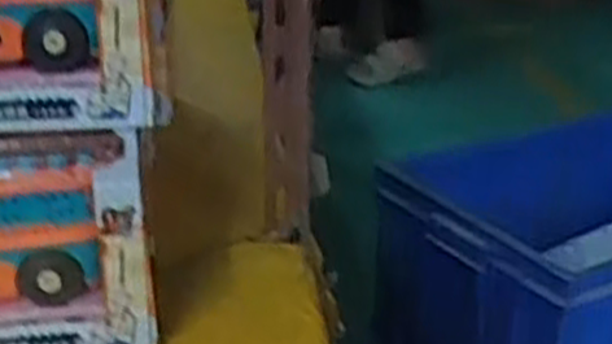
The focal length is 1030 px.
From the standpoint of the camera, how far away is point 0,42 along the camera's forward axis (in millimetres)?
644

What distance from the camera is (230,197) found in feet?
2.834

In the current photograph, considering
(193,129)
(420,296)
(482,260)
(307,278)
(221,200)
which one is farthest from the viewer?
(420,296)

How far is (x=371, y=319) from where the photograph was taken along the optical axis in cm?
144.8

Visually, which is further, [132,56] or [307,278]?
[307,278]

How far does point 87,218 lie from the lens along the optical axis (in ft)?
2.017

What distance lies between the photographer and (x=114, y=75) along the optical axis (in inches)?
25.33

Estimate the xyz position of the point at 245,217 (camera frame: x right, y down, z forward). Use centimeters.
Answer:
(-4.7, 3.5, 80.3)

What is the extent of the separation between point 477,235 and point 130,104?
0.656m

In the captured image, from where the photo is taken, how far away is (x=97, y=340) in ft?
2.059

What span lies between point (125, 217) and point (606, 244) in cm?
112.4

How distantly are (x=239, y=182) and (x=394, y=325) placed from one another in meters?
0.592

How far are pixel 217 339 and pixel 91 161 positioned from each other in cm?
13.8

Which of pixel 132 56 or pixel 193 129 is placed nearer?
pixel 132 56

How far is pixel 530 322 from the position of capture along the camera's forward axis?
1127 millimetres

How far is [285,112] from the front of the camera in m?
0.783

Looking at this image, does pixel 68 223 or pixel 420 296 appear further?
pixel 420 296

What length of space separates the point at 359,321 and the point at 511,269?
0.359 m

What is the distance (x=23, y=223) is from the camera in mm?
615

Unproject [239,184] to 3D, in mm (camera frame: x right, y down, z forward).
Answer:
(-57, 11, 873)

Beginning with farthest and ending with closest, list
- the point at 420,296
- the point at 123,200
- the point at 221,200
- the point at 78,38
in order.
the point at 420,296 → the point at 221,200 → the point at 78,38 → the point at 123,200

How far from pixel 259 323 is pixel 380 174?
71.4 centimetres

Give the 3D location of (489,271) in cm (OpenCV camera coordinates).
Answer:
(21.1, 11.5, 118.5)
